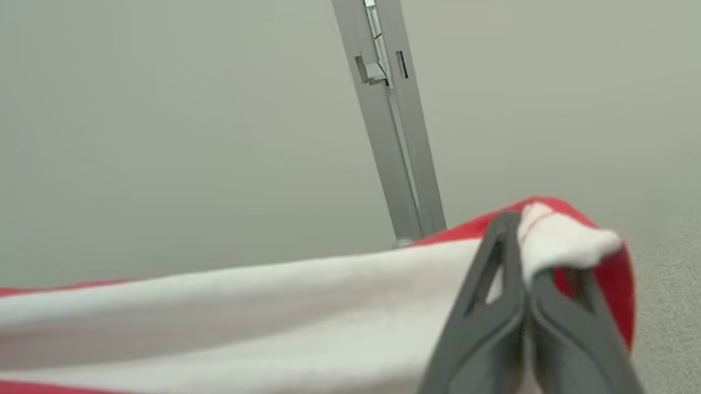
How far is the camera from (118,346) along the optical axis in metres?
0.14

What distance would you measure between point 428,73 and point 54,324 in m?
0.64

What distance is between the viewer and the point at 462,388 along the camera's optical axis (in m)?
0.07

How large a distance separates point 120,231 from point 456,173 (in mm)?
500

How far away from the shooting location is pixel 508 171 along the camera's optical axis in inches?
30.05

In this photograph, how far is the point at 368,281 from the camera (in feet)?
0.41

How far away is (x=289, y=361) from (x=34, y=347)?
0.06 m

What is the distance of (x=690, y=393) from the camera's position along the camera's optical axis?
0.28 m

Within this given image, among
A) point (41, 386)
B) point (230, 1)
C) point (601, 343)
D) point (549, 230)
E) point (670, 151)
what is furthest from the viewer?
point (230, 1)

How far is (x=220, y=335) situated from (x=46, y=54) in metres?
0.84

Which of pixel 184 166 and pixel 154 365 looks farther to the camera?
pixel 184 166

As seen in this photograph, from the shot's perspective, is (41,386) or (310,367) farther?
(41,386)

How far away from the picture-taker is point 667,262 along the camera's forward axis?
0.40 m

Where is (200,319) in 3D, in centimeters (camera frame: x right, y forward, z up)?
(-3.0, 13.7, -2.6)

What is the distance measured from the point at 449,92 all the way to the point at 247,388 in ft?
2.15

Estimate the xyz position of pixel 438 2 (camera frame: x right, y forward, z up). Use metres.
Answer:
(0.105, 0.702, 0.236)

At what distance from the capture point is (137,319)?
14.1cm

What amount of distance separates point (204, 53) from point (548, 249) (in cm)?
77.8

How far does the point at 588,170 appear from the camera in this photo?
730mm

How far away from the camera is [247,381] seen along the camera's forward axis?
12.7 centimetres

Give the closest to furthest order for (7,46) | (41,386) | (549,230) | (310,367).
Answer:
1. (549,230)
2. (310,367)
3. (41,386)
4. (7,46)

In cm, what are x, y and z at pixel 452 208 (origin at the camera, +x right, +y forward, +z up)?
(14.1, 80.7, -1.7)
